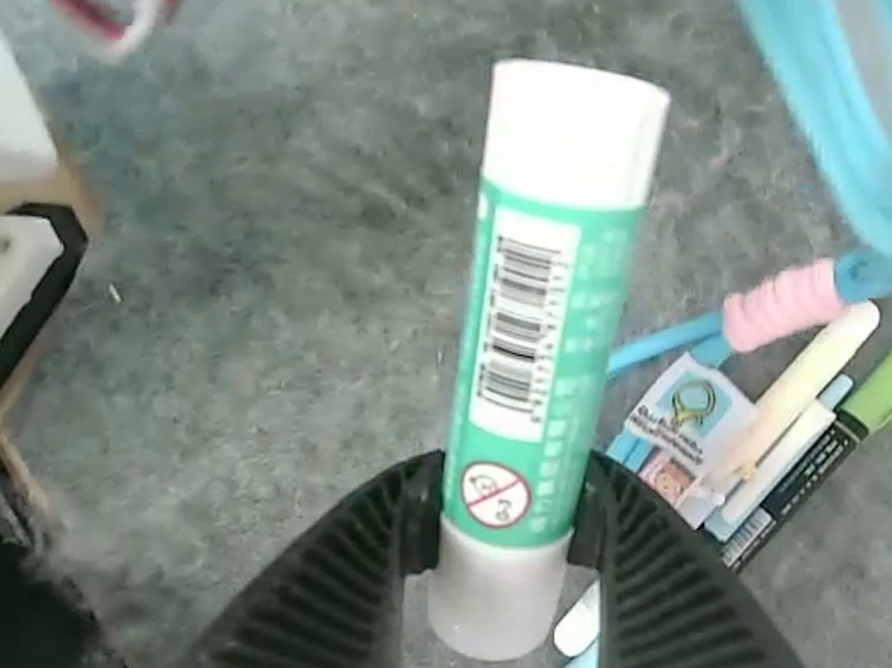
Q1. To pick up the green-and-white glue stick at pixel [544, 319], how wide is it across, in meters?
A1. Around 0.021m, I'd say.

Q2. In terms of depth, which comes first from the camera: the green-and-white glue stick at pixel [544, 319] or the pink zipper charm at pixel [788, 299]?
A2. The green-and-white glue stick is nearer.

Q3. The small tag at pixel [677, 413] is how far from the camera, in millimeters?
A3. 231mm.

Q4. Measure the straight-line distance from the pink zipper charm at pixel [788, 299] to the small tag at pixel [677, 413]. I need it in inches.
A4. Approximately 1.8in.

